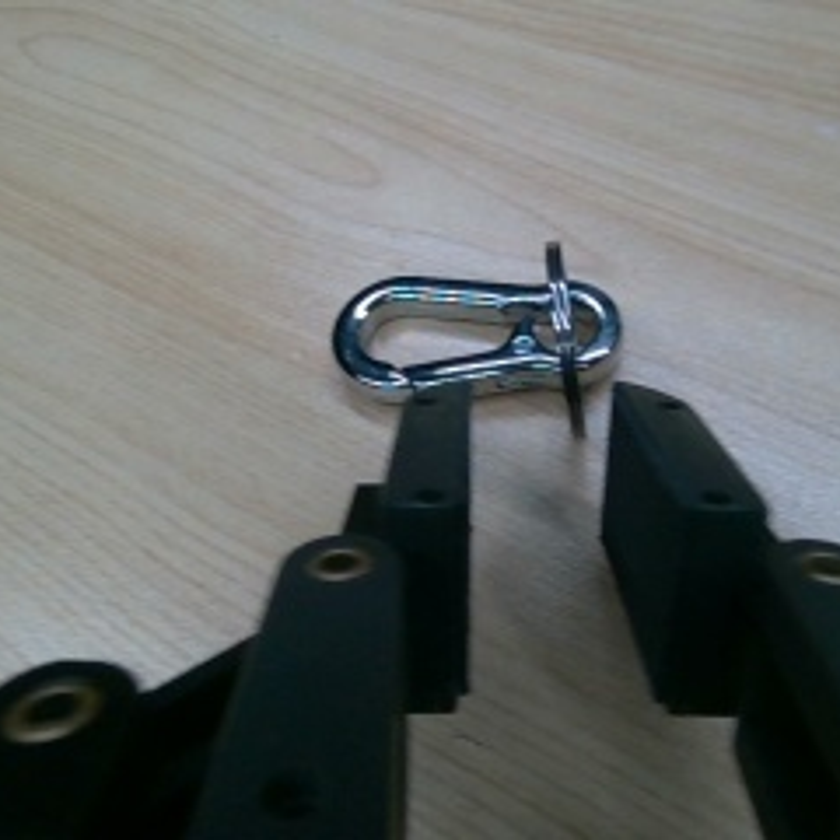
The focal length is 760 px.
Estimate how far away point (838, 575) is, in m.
0.071
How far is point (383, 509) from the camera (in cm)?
7.4
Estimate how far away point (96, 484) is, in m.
0.127
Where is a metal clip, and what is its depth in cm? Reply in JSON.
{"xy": [568, 306], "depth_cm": 12.5}
